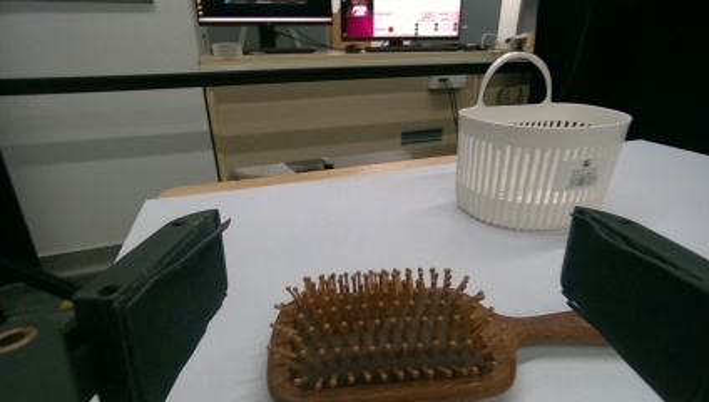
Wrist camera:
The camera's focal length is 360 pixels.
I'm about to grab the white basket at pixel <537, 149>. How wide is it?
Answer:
15.9cm
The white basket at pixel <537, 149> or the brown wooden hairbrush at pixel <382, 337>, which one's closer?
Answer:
the brown wooden hairbrush
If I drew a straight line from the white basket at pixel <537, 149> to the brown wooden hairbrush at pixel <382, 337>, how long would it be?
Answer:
21.5cm
